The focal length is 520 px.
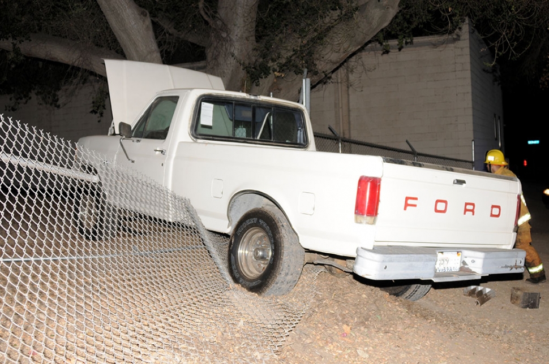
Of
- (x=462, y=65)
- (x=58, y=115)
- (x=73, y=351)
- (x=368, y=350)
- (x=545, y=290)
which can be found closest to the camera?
(x=73, y=351)

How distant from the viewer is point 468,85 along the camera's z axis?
51.0 ft

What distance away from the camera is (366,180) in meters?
4.03

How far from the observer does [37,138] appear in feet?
54.4

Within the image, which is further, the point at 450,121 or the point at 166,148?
the point at 450,121

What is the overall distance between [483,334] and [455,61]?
40.0 feet

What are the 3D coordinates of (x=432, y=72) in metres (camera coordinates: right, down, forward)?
(4.83, -3.37, 15.86)

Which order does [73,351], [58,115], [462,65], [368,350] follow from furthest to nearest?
[58,115], [462,65], [368,350], [73,351]

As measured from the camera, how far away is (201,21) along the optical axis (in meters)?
12.3

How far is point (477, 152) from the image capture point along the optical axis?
52.5 feet

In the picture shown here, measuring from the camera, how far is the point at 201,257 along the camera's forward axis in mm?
6258

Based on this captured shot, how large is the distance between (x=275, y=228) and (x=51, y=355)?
204 cm

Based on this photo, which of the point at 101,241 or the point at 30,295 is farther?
the point at 101,241

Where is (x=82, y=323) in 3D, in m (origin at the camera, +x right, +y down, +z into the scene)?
(-1.47, 1.08, 3.96)

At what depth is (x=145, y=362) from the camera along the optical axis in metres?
3.54

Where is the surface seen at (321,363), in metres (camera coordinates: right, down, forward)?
(0.37, 1.44, 4.09)

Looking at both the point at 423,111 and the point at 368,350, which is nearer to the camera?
the point at 368,350

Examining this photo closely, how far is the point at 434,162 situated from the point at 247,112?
10368 millimetres

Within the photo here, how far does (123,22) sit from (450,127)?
10097mm

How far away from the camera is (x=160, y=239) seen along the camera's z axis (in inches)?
270

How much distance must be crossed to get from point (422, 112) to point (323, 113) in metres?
3.07

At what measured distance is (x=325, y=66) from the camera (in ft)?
37.7

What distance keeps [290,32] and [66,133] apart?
1198 centimetres
